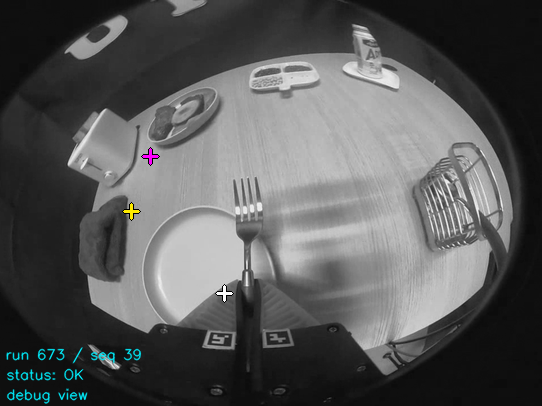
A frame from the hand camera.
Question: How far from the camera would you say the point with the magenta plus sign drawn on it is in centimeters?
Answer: 34.5cm from the camera.

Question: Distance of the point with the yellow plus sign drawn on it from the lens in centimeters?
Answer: It's about 29.3cm away.

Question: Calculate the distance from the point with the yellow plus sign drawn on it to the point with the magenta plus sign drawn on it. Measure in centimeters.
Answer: I get 15.4cm.

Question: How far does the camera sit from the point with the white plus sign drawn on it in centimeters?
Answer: 11.3cm.

